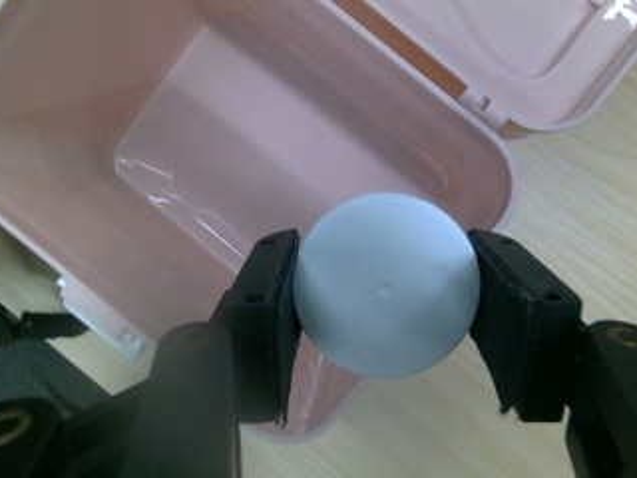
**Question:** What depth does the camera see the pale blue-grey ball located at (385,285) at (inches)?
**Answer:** Approximately 3.6 inches.

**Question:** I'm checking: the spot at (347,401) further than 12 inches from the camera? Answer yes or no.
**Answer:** No.

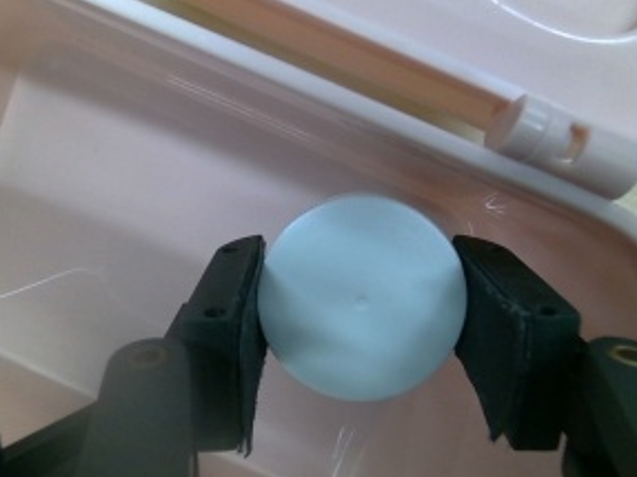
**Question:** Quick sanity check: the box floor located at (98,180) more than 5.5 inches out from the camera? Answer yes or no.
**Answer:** Yes.

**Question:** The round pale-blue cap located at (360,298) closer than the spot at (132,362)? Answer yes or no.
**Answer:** No.

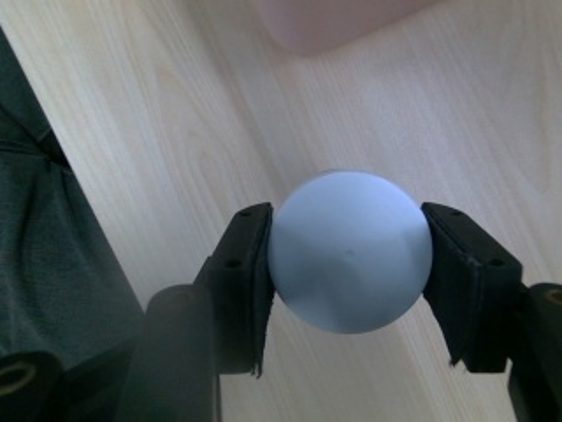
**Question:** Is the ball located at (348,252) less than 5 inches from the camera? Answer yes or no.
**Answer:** Yes.

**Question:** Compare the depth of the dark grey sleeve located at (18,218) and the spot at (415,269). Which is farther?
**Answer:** The dark grey sleeve located at (18,218).

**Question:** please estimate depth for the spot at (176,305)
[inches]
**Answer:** Approximately 2.8 inches.

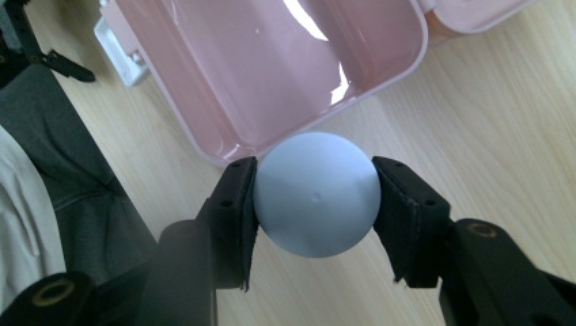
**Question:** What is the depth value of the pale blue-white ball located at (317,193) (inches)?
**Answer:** Approximately 3.6 inches.

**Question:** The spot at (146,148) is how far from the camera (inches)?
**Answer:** Approximately 12.2 inches.

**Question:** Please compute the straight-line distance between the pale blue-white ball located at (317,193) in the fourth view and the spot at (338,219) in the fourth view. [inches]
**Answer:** Approximately 0.4 inches.

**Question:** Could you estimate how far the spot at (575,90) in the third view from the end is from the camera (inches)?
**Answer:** Approximately 3.5 inches.

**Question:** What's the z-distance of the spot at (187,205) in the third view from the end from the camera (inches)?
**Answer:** Approximately 8.0 inches.

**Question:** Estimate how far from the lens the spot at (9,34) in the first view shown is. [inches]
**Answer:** Approximately 7.6 inches.

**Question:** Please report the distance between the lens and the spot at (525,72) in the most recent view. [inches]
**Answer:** Approximately 11.8 inches.

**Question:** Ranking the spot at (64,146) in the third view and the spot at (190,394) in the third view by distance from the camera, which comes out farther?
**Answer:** The spot at (64,146) in the third view.

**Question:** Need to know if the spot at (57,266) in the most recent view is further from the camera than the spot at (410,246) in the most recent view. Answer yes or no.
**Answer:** Yes.

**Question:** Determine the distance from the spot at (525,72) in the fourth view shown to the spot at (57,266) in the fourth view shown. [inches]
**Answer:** Approximately 22.5 inches.

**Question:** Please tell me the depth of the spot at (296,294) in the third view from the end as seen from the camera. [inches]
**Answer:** Approximately 3.6 inches.

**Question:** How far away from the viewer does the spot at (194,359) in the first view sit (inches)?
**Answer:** Approximately 2.6 inches.

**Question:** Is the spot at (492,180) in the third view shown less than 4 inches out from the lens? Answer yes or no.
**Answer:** No.

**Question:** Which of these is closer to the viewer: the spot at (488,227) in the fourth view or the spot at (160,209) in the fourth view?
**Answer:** The spot at (488,227) in the fourth view.

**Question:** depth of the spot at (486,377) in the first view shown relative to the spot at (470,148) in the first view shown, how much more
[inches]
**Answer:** Approximately 4.2 inches.

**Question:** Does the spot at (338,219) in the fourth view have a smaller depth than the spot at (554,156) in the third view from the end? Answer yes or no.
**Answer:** No.

